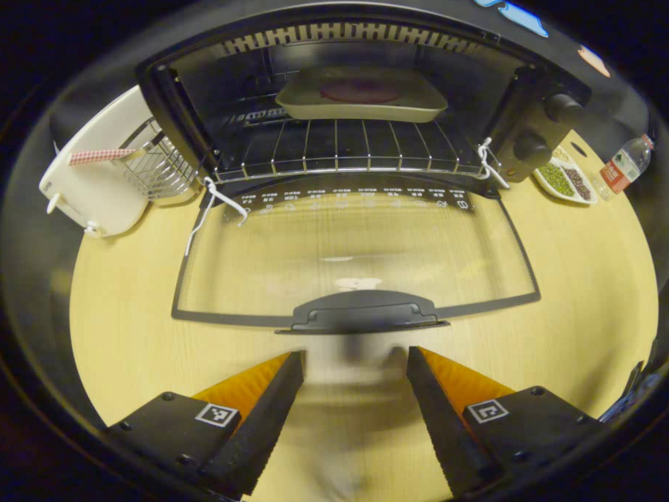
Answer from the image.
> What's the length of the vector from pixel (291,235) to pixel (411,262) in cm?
Roughly 10.8 cm in a straight line.
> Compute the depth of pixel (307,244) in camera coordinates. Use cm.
Depth: 20.2 cm.
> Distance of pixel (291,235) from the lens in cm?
I'd say 20.8 cm.
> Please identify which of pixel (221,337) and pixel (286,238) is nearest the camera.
Pixel (221,337), I think.
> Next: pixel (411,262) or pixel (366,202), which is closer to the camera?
Pixel (411,262) is the nearer one.
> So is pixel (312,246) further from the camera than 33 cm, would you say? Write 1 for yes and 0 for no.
0
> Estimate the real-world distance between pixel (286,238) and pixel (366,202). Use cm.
Just about 8.4 cm.
